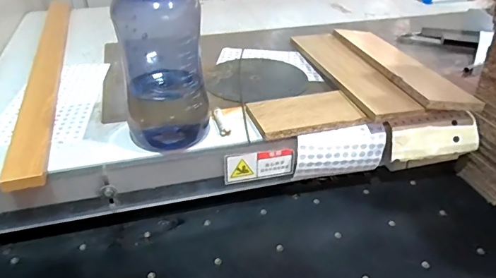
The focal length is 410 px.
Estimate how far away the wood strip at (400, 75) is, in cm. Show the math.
Endpoints: (334, 30), (463, 110)
True size ≈ 26.3 cm
Size in pixels = √((463 − 334)² + (110 − 30)²) = 152 px
Depth = focal length × true size ÷ size in pixels = 410 × 26.3 ÷ 152 = 70.9 cm
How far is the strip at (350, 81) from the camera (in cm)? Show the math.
Endpoints: (291, 37), (424, 110)
True size ≈ 25.8 cm
Size in pixels = √((424 − 291)² + (110 − 37)²) = 152 px
Depth = focal length × true size ÷ size in pixels = 410 × 25.8 ÷ 152 = 69.6 cm
